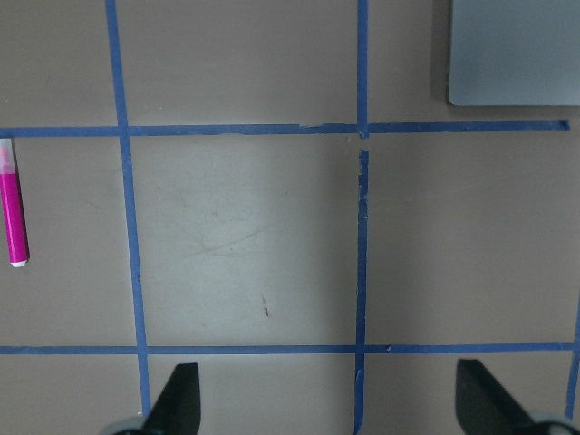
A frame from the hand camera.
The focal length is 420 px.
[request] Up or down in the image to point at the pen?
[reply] up
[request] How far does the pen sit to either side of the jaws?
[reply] 30.2 centimeters left
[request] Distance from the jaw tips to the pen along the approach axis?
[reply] 27.2 centimeters
